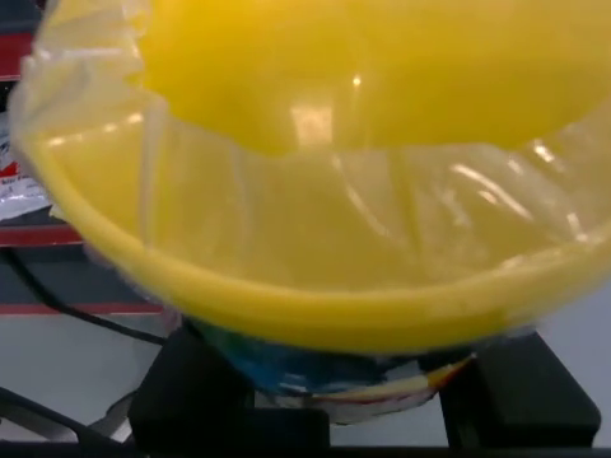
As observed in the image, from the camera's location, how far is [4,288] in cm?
119.3

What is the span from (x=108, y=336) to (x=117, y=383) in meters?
0.130

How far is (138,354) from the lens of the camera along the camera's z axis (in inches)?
44.34

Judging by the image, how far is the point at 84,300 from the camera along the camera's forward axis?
1145mm

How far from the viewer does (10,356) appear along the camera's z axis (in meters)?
1.168

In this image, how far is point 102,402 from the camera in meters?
1.096

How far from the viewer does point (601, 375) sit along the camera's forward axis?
1.092m

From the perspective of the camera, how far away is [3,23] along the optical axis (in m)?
0.376

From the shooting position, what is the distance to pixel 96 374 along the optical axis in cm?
112.4

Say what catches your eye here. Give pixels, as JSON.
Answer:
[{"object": "colourful chip can", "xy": [369, 166]}]

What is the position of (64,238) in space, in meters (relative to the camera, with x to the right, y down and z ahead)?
(-0.462, 0.019, 0.798)

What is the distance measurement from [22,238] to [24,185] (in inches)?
4.07

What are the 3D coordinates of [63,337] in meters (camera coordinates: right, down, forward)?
(-0.680, 0.306, 1.167)

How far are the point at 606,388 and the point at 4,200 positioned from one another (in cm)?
146.5

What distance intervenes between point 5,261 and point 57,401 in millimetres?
438
